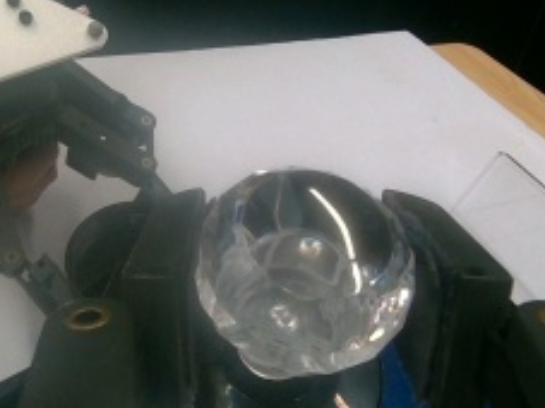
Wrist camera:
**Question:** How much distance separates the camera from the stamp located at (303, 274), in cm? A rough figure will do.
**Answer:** Roughly 8 cm.

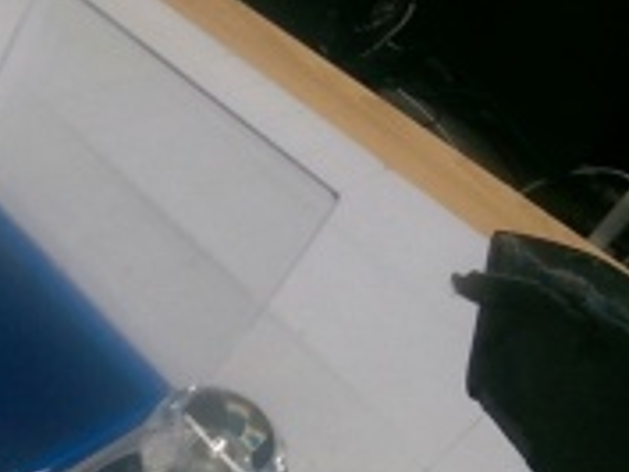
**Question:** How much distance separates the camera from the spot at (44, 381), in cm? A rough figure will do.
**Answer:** Roughly 23 cm.

